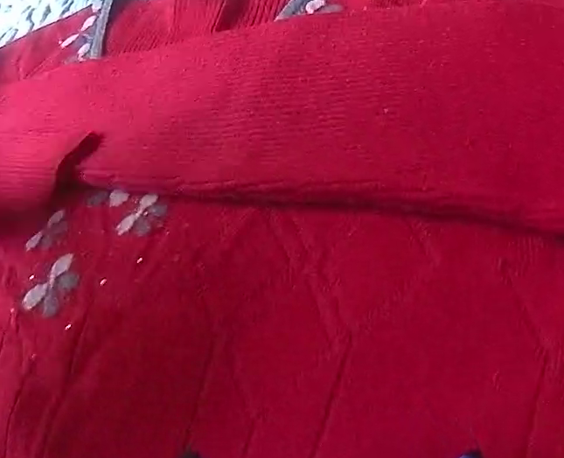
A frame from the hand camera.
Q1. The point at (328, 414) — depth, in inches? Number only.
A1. 6.0

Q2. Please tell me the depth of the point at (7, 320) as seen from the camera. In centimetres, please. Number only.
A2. 22.4

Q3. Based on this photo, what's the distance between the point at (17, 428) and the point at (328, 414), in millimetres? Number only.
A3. 132

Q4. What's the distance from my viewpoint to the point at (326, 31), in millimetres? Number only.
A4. 246

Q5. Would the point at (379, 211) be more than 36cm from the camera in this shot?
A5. No.

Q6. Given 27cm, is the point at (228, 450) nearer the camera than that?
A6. Yes.

